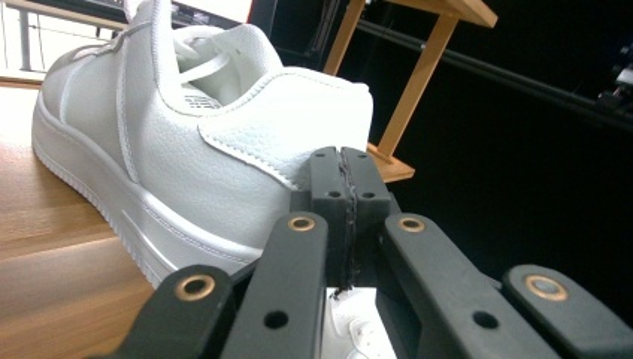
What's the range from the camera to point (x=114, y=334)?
296 mm from the camera.

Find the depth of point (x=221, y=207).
119 mm or so.

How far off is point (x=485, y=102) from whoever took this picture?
I'd say 1089 mm.

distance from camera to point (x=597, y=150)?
Roughly 926 mm.

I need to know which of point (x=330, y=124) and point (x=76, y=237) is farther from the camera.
The more distant is point (x=76, y=237).

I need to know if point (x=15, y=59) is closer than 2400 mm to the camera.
Yes.

